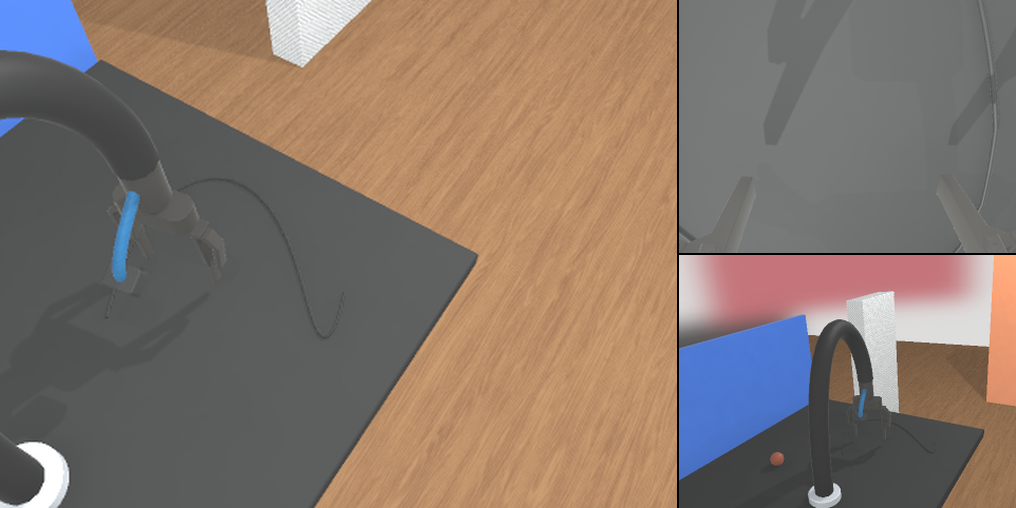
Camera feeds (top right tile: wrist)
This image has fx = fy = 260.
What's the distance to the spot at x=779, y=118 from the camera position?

0.133m

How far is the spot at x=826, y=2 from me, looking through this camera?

0.109m

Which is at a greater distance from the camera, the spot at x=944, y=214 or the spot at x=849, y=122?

the spot at x=944, y=214

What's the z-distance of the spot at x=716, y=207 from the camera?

0.159m

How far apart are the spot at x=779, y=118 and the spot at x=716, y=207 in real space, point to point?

0.087m

